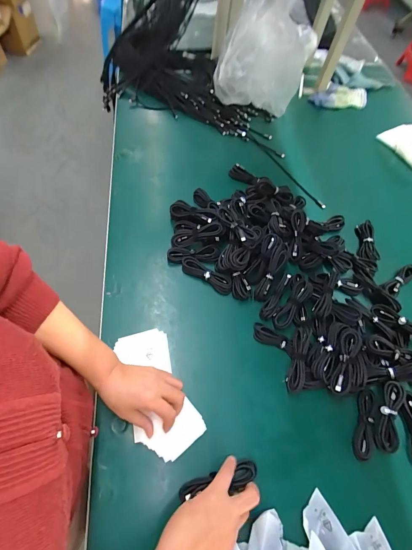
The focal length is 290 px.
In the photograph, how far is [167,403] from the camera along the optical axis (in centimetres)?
42.2

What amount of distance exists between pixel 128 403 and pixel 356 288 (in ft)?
1.655

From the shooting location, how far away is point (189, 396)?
49.0 centimetres

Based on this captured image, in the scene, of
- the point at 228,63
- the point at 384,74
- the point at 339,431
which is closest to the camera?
the point at 339,431

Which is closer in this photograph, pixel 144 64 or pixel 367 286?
pixel 367 286

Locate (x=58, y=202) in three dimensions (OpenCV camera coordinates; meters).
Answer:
(-0.945, -0.465, 1.862)

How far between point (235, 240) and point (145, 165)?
33.8 cm

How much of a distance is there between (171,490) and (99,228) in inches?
68.51

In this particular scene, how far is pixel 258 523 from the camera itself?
0.390m

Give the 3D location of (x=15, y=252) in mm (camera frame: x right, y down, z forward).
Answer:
(-221, -27, 338)

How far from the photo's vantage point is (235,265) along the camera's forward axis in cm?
55.5

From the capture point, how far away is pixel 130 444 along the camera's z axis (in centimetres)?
45.0

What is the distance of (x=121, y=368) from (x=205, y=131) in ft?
2.301

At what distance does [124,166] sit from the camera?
2.446ft

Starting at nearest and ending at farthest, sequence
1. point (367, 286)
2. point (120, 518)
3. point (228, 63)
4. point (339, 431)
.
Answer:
point (120, 518), point (339, 431), point (367, 286), point (228, 63)

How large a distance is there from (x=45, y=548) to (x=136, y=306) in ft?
1.311

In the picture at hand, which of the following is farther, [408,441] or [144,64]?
[144,64]

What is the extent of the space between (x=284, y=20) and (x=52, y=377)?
39.55 inches

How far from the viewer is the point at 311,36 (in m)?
0.981

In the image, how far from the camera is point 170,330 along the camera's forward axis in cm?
54.8

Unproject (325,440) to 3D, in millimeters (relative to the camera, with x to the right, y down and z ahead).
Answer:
(196, 274, 480)

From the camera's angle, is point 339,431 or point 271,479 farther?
point 339,431

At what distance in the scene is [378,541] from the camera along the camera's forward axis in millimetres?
404
